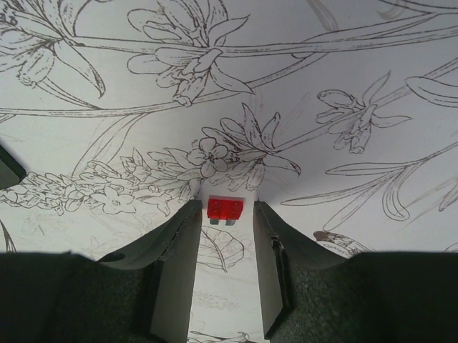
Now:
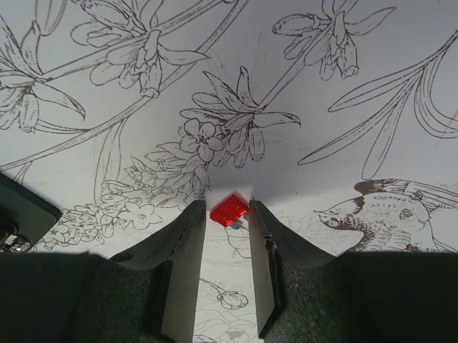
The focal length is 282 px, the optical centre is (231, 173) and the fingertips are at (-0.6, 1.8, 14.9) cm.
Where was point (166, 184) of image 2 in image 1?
[156, 182]
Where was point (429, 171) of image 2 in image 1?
[370, 238]
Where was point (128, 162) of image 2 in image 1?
[127, 152]
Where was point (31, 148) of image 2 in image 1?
[22, 102]
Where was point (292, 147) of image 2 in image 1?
[283, 189]
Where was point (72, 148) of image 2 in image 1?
[72, 119]
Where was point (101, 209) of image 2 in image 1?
[76, 184]
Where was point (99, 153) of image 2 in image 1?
[100, 133]
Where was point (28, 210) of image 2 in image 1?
out of view
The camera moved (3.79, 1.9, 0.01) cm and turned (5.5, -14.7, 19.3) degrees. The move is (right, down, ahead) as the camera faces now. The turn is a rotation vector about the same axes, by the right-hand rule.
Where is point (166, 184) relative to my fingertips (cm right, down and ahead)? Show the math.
In image 1: (156, 182)
Lens distortion: small
Without the rotation = (156, 182) rotated by (-5.5, 14.7, -19.3) degrees = (240, 220)
Parallax in x = 240 - 166 = 74 px
Pixels from centre = 240 - 231 = 9 px
Depth = (focal length · move right - pixels from centre · move ahead) / parallax = (282 · 3.79 - 9 · 0.01) / 74 = (1068.78 - 0.09) / 74 = 1068.69 / 74 = 14.4 cm
Right of the camera = (x - centre x) · depth / focal length = (166 - 231) · 14.4 / 282 = -3.3 cm
Down from the camera = (y - centre y) · depth / focal length = (184 - 173) · 14.4 / 282 = 0.6 cm
Offset = (right, down, depth) - fingertips = (-3.3, 0.6, 14.4) - (-0.6, 1.8, 14.9) = (-2.7, -1.2, -0.5) cm
Between the fingers? maybe
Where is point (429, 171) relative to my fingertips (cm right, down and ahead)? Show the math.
In image 1: (370, 238)
Lens distortion: small
Without the rotation = (370, 238) rotated by (-5.5, 14.7, -19.3) degrees = (502, 208)
Parallax in x = 502 - 429 = 73 px
Pixels from centre = 502 - 231 = 271 px
Depth = (focal length · move right - pixels from centre · move ahead) / parallax = (282 · 3.79 - 271 · 0.01) / 73 = (1068.78 - 2.71) / 73 = 1066.07 / 73 = 14.6 cm
Right of the camera ≈ 10.4 cm
Down from the camera ≈ -0.1 cm
Offset = (right, down, depth) - fingertips = (10.4, -0.1, 14.6) - (-0.6, 1.8, 14.9) = (11.0, -1.9, -0.3) cm
Between the fingers? no
